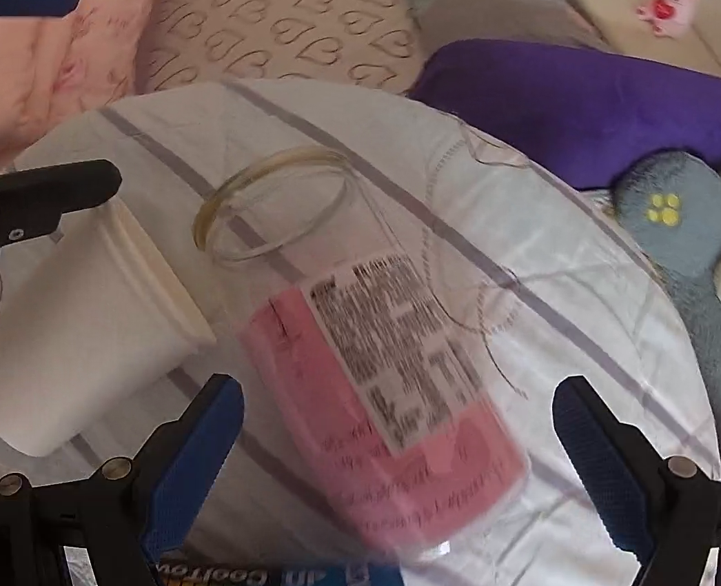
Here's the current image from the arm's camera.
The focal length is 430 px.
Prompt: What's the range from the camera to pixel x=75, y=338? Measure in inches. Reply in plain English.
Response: The depth of pixel x=75, y=338 is 4.6 inches.

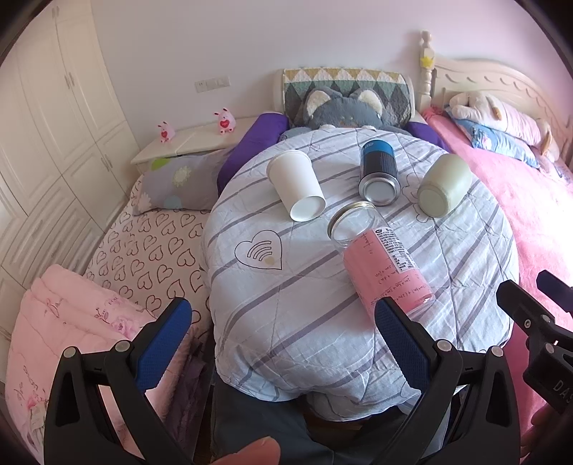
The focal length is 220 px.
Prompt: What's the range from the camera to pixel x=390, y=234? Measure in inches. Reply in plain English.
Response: The depth of pixel x=390, y=234 is 8.0 inches.

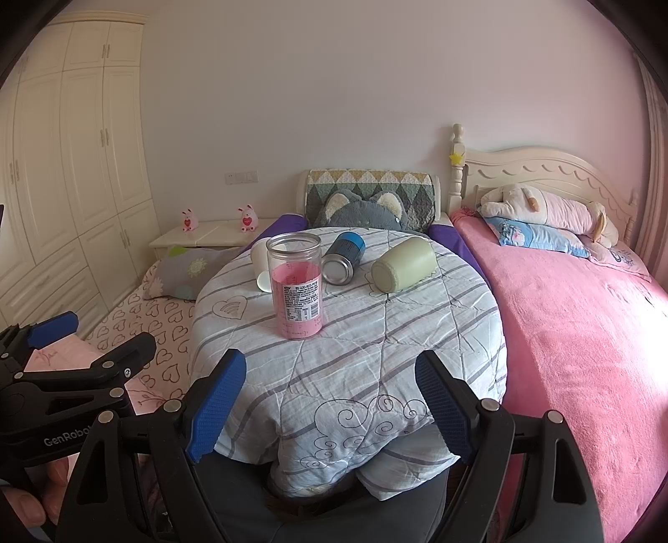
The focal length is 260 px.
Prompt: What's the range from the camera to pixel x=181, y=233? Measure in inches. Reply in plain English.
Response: The depth of pixel x=181, y=233 is 62.3 inches.

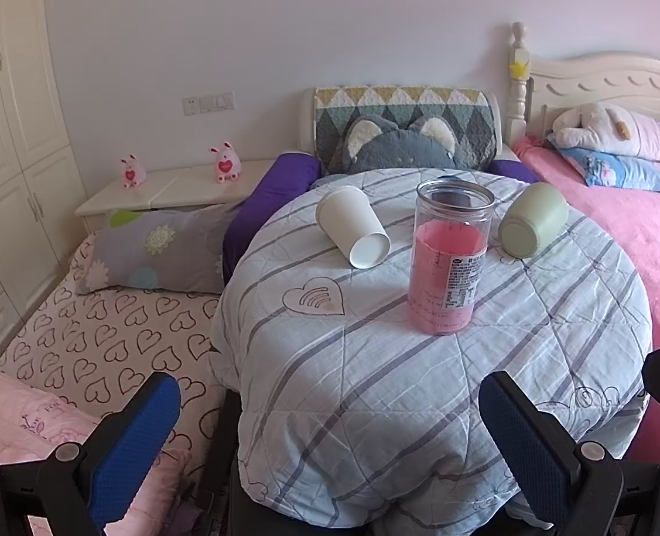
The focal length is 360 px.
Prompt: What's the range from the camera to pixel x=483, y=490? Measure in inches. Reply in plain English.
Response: The depth of pixel x=483, y=490 is 10.0 inches.

